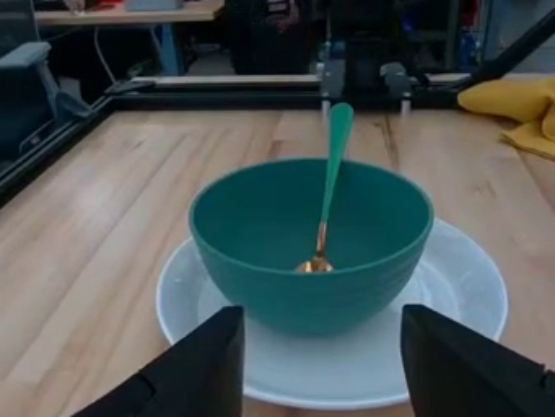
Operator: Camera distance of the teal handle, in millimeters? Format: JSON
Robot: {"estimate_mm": 382}
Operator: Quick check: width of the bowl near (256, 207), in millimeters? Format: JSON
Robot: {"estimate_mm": 122}
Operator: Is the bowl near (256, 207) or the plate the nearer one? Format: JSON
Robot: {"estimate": "plate"}
